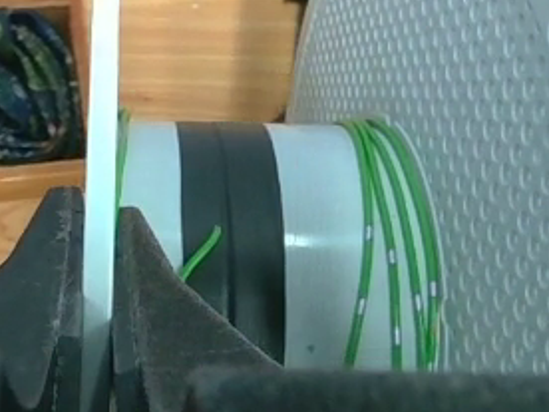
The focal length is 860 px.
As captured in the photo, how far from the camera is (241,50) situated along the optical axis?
49.8 centimetres

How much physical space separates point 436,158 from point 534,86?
3.1cm

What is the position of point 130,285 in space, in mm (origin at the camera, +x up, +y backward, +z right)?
(-9, -102, -17)

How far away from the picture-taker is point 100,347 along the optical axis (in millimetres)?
94

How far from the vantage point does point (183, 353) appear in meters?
0.09

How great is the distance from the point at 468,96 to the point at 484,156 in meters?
0.01

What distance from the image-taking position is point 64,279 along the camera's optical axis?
0.336ft

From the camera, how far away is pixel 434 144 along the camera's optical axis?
0.16 metres

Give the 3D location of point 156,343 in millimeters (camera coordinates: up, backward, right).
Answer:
(-14, -87, -12)

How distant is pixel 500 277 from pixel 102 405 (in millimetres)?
72

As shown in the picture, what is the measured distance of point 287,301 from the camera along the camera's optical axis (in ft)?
0.52

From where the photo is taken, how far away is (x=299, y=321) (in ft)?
0.52

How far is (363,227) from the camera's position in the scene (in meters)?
0.17

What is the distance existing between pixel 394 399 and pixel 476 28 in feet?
0.40

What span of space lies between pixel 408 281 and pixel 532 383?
12.3 cm

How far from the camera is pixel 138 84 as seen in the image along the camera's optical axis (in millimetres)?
472

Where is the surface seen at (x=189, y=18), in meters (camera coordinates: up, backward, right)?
(0.108, -0.491, -0.050)

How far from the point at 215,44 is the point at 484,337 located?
373 millimetres
